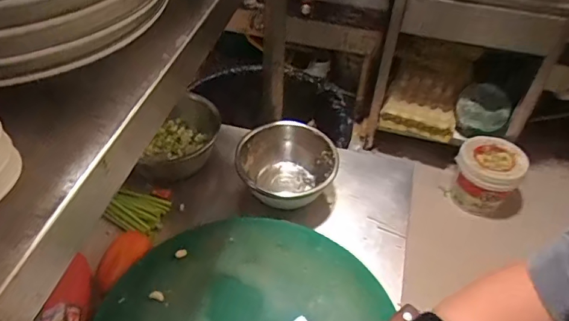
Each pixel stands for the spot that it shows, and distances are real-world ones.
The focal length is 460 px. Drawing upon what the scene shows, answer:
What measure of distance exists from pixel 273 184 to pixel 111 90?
503 mm

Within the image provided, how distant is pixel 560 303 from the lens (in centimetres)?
33.3

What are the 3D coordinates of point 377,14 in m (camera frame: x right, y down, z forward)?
(0.274, -0.428, 1.353)

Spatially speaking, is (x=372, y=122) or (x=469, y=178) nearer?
(x=469, y=178)

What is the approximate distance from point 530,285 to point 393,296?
1.344 feet

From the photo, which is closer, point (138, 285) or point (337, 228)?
point (138, 285)

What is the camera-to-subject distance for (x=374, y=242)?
2.539ft

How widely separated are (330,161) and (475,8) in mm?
811

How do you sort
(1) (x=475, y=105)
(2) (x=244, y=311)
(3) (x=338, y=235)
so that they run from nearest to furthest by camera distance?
(2) (x=244, y=311), (3) (x=338, y=235), (1) (x=475, y=105)

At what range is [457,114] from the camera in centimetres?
159.4

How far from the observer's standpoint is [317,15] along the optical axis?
1.425 metres

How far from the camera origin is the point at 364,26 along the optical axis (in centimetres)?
140.2

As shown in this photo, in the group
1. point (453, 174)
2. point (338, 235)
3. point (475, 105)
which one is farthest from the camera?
point (453, 174)

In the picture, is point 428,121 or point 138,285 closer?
point 138,285

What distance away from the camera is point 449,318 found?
1.174 ft

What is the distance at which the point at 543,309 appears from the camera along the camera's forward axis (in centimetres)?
33.8

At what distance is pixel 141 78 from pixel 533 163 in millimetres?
1703

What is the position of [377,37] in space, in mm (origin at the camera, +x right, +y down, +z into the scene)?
(288, -382, 1433)

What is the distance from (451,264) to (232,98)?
3.875ft

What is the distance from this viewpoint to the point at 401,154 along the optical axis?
5.829 ft

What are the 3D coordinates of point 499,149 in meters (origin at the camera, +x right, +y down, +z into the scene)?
(0.772, -0.040, 1.652)

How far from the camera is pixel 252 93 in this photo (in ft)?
4.389

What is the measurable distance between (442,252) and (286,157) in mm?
1304
